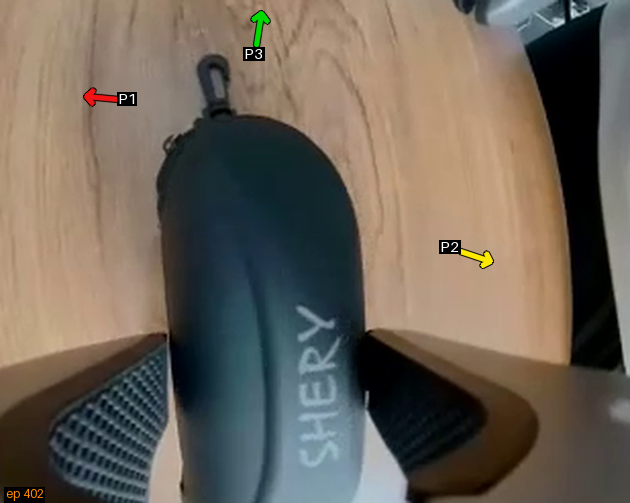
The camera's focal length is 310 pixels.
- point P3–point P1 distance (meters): 0.10
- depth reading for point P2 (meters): 0.18
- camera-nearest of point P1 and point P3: point P1
